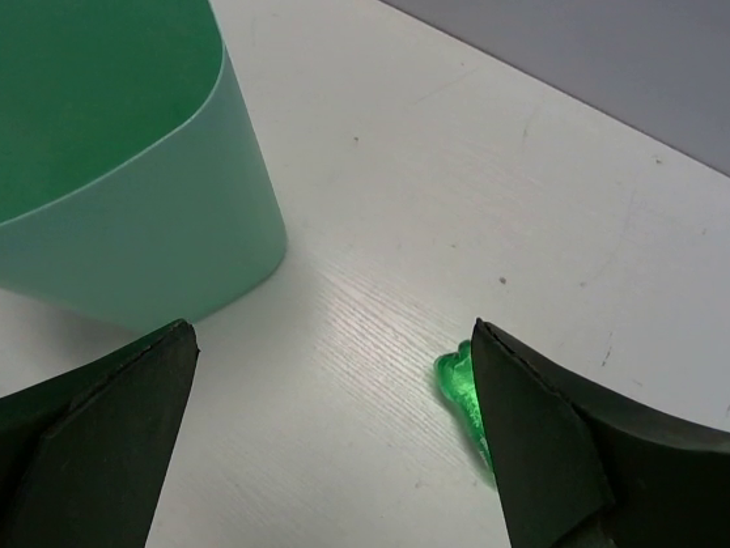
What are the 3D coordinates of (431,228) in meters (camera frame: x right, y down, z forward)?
(0.064, -0.044, 0.498)

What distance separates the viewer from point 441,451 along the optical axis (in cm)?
43.4

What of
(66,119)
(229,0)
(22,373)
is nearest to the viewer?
(66,119)

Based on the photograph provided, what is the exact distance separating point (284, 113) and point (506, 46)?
9.60 inches

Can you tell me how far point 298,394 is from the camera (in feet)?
1.485

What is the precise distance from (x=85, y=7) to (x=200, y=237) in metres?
0.195

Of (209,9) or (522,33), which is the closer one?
(209,9)

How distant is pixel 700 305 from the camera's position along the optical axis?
46.5cm

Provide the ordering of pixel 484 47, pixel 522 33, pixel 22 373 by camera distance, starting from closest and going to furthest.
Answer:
pixel 22 373 → pixel 522 33 → pixel 484 47

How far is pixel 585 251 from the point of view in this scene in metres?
0.485

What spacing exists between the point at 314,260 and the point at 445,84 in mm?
240

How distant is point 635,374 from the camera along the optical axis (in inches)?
17.65

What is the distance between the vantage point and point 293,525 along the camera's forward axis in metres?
0.419

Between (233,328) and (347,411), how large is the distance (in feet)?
0.426

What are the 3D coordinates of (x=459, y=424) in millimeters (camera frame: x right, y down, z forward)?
(81, 129, 440)

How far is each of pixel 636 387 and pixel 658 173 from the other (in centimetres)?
21.5

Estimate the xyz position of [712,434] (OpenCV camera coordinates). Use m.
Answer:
(0.049, 0.023, 0.073)

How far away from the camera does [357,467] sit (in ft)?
1.418

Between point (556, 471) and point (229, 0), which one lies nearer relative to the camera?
point (556, 471)

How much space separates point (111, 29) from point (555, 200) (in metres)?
0.414

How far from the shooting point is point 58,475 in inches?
3.11

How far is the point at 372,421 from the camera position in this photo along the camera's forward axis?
0.444 meters

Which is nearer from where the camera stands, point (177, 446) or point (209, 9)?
point (209, 9)
